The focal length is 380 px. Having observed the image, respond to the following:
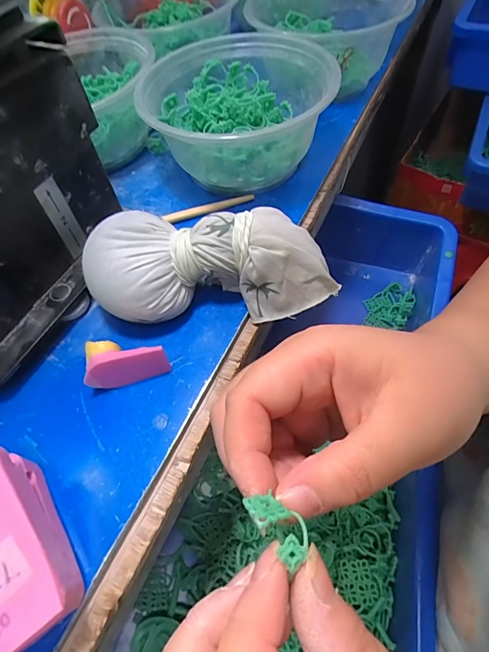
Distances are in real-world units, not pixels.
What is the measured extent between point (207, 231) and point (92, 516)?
5.92 inches

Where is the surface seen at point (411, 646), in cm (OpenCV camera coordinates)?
(10.1, 19.3, 22.8)

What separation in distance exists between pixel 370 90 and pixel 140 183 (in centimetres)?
23.3

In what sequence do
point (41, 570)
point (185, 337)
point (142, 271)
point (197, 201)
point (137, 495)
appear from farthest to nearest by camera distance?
point (197, 201)
point (185, 337)
point (142, 271)
point (137, 495)
point (41, 570)

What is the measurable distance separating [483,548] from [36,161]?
306mm

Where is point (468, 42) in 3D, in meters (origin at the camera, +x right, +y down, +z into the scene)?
(0.275, -0.349, 0.467)

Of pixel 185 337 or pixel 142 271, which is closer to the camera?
pixel 142 271

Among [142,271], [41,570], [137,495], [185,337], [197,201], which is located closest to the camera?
[41,570]

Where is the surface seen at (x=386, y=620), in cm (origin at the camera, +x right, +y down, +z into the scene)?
(9.2, 19.1, 24.6)

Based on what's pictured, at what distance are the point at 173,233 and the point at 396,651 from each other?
28.4cm

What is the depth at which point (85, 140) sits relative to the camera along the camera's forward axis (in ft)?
0.701

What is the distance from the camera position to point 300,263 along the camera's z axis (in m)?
0.213

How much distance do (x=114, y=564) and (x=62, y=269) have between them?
0.537 ft

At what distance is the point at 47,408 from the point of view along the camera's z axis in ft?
0.674

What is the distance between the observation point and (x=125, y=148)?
30.4 cm

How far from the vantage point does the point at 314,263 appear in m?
0.216

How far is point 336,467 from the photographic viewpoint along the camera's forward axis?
0.120 metres

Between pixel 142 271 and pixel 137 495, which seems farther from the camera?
pixel 142 271

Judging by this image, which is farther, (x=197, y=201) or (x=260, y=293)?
(x=197, y=201)

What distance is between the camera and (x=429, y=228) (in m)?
0.348

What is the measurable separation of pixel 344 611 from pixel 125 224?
194 millimetres

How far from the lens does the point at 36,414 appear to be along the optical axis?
0.671 ft

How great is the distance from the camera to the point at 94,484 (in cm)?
18.1
